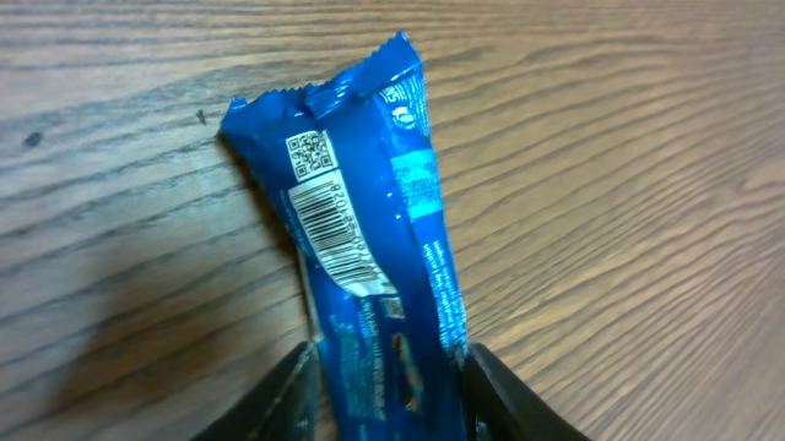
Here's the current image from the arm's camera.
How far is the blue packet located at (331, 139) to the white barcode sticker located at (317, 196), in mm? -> 15 mm.
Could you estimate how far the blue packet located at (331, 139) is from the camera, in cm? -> 9.9 cm.
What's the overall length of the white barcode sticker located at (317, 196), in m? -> 0.034 m.
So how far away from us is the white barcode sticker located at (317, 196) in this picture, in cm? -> 10.3 cm.
